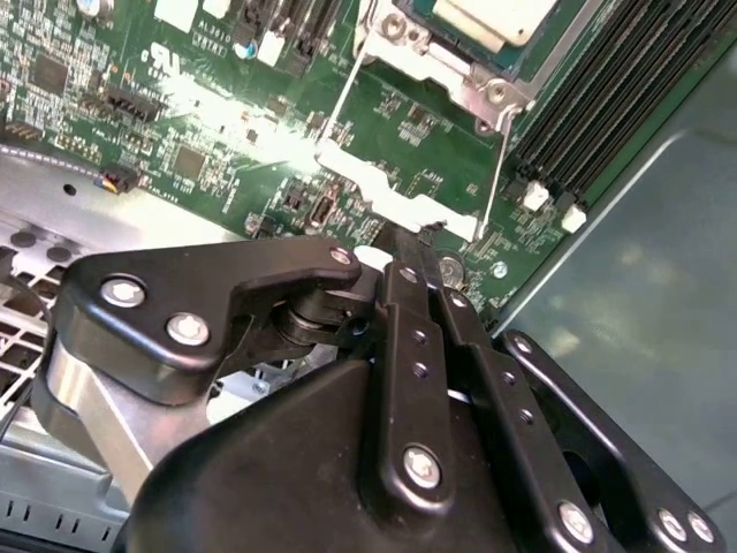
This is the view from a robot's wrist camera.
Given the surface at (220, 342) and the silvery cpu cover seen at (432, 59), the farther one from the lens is the silvery cpu cover seen at (432, 59).
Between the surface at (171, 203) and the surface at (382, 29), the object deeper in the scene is the surface at (171, 203).
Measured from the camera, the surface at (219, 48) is 170 millimetres away.
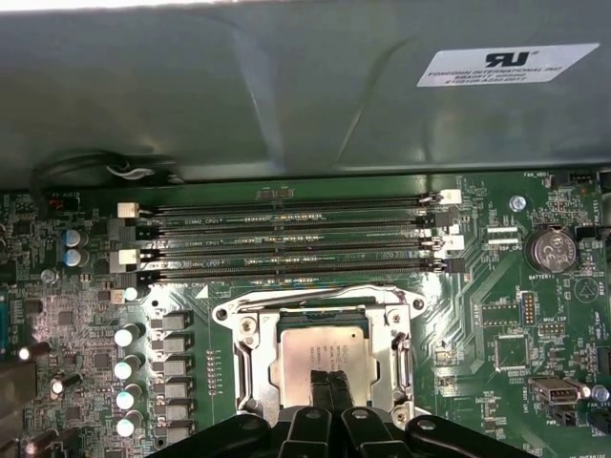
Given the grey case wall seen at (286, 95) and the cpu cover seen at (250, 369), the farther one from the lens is the cpu cover.
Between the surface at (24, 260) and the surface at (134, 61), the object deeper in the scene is the surface at (24, 260).
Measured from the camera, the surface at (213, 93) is 90 millimetres away.
